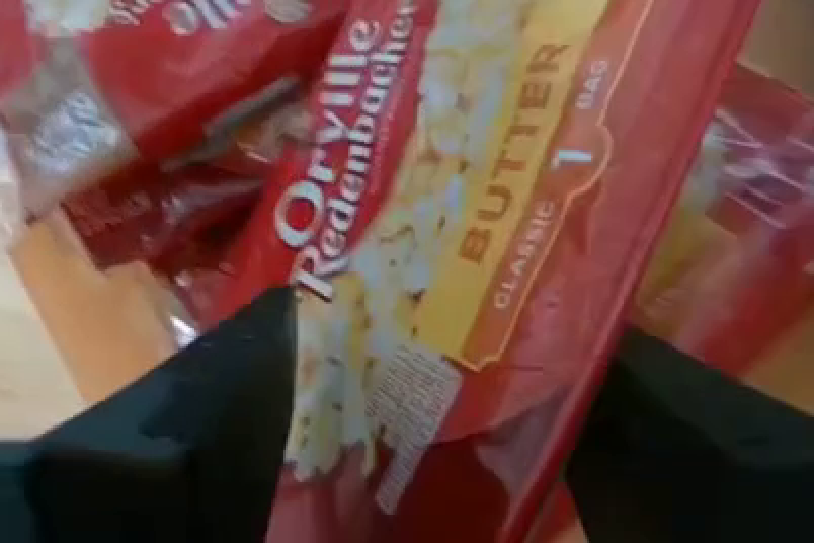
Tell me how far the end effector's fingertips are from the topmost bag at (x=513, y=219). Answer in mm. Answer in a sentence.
The gap between the jaw tips and the topmost bag at (x=513, y=219) is about 33mm.
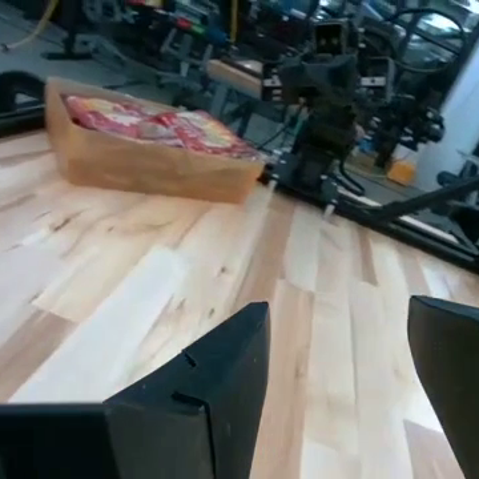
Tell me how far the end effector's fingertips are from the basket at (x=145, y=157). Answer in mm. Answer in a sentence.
The gap between the jaw tips and the basket at (x=145, y=157) is about 449mm.
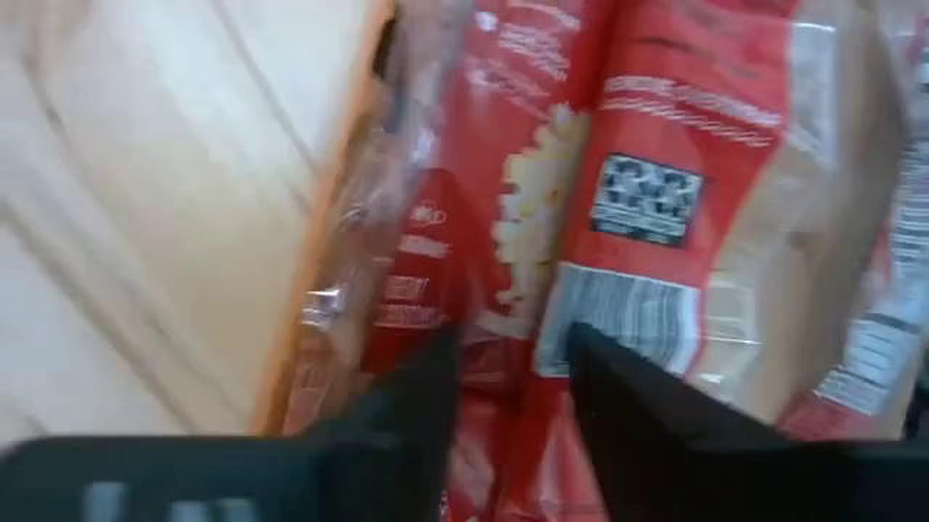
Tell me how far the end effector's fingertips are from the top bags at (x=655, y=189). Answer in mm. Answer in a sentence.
The gap between the jaw tips and the top bags at (x=655, y=189) is about 51mm.
